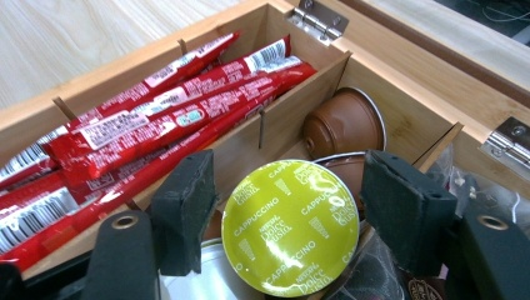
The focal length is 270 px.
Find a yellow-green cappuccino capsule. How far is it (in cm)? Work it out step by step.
Pixel: (290, 233)
Edge pixels: (221, 228), (358, 228)
Size in the image = 358 - 221 = 137 px
Real size ~ 4.9 cm
Depth = focal length * real size / size in the image = 270 * 4.9 / 137 = 9.7 cm
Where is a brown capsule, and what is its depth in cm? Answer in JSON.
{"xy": [343, 121], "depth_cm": 15.4}
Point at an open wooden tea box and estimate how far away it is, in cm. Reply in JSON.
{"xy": [390, 84], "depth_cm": 14.8}
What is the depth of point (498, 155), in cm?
12.9
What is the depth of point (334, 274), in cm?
9.1
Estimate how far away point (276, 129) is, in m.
0.15
